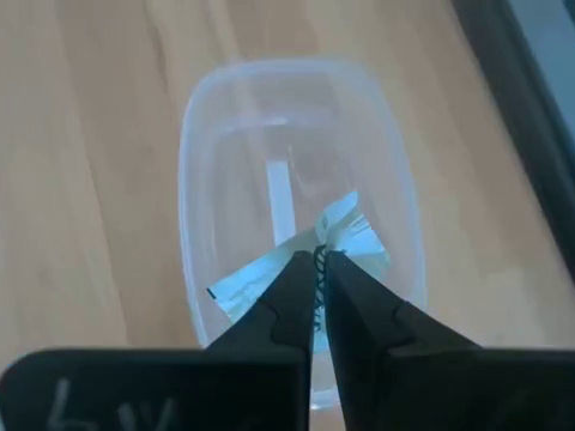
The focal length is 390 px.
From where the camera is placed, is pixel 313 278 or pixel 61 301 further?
pixel 61 301

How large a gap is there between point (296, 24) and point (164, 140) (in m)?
0.104

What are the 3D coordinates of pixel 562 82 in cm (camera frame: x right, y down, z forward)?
(16.6, -8.1, 23.8)

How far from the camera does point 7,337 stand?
0.559 feet

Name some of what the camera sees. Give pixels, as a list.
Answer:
- clear bin (192, 180)

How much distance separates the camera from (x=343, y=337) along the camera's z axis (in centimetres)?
8.3

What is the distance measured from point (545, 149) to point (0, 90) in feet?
0.979

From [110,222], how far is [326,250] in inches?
4.71

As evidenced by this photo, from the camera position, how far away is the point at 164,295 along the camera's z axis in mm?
186

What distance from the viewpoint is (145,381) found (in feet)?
0.112

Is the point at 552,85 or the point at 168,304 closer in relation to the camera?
the point at 168,304

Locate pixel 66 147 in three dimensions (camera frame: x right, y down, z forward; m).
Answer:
(-0.111, -0.034, 0.191)

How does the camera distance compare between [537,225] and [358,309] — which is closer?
[358,309]

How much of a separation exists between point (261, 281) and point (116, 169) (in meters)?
0.115

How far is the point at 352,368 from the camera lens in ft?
0.253

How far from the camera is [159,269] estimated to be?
18.8 centimetres

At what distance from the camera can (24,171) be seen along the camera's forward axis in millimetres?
186

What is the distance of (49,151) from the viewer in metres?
0.190
